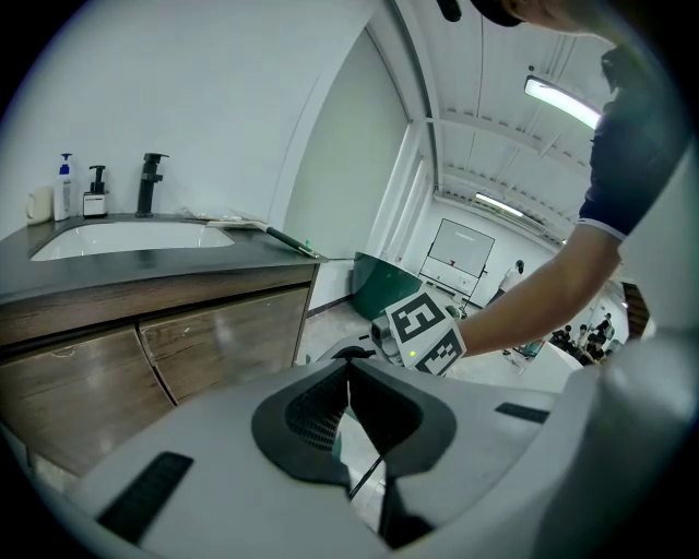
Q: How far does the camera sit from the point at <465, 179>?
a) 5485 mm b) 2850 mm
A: b) 2850 mm
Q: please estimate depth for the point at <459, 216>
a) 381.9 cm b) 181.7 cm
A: a) 381.9 cm
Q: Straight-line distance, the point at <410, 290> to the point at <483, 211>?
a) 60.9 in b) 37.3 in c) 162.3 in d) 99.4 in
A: c) 162.3 in
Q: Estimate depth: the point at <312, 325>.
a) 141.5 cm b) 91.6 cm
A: a) 141.5 cm
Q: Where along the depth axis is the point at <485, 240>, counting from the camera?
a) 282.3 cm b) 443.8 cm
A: a) 282.3 cm
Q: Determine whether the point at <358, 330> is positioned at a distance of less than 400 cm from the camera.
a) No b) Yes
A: b) Yes
